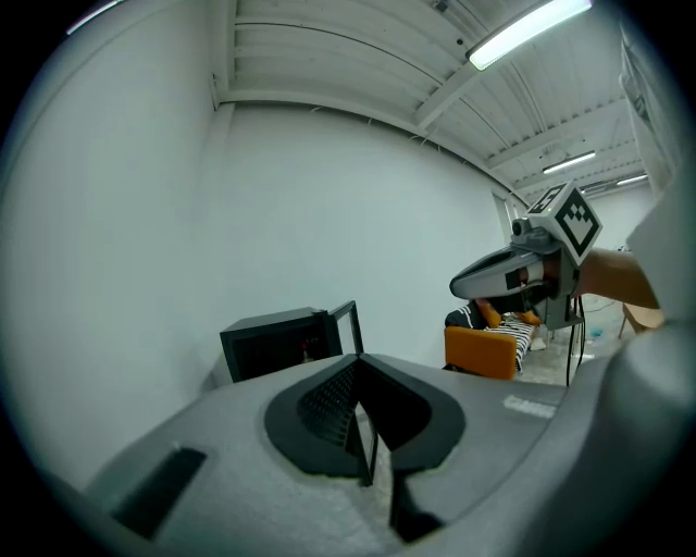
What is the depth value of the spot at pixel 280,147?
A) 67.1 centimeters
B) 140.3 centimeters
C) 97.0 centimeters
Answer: C
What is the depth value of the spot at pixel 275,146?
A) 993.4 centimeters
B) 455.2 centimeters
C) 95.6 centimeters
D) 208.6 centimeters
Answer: C
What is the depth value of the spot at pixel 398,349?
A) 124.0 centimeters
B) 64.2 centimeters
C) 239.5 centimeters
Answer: A
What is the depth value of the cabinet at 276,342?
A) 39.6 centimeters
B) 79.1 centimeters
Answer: B
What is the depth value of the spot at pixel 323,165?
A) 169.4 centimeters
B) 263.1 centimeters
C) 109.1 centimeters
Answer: C
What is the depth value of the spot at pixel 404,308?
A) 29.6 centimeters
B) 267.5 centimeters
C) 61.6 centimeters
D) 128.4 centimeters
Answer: D
